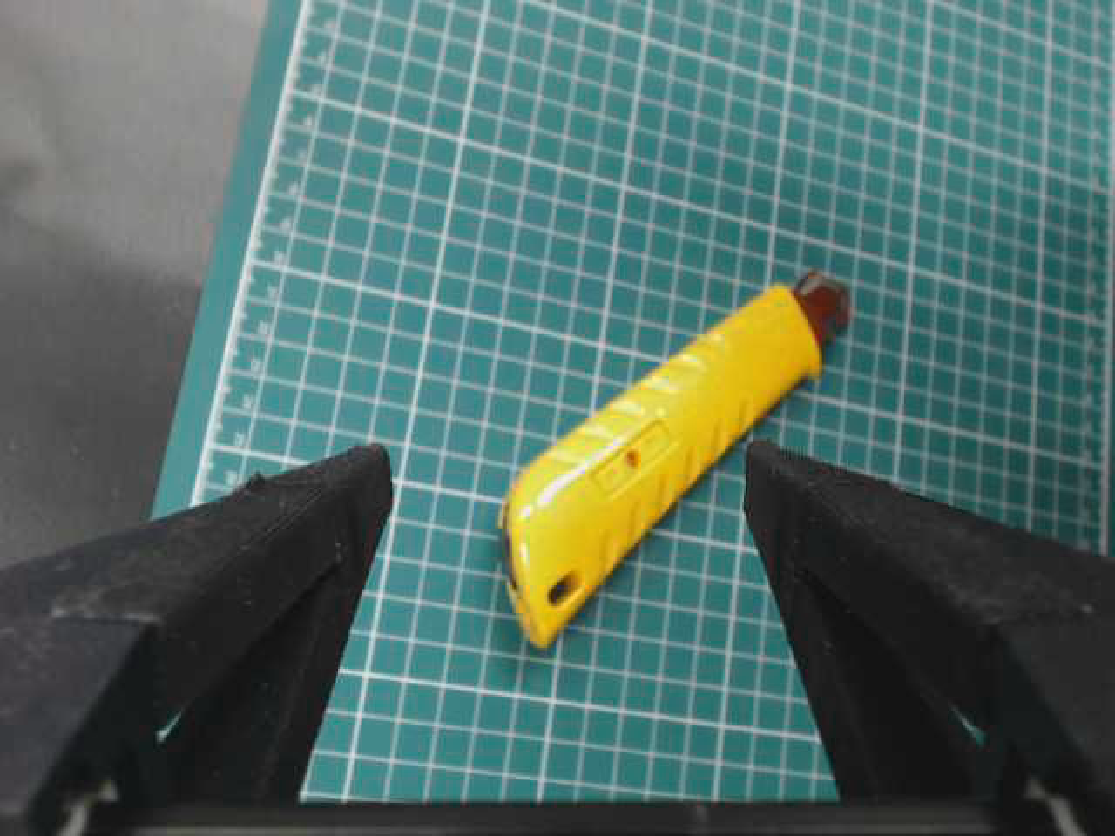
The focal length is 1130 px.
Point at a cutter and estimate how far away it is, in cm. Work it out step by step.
Position in the image: (671, 444)
Opposite edges: (618, 396), (701, 478)
Size in the image = sqrt((701 - 618)**2 + (478 - 396)**2) = 117 px
Real size ~ 3.1 cm
Distance from the camera = focal length * real size / size in the image = 1130 * 3.1 / 117 = 29.9 cm
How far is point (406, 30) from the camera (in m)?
0.312
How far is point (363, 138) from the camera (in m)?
0.303
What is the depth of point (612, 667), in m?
0.300
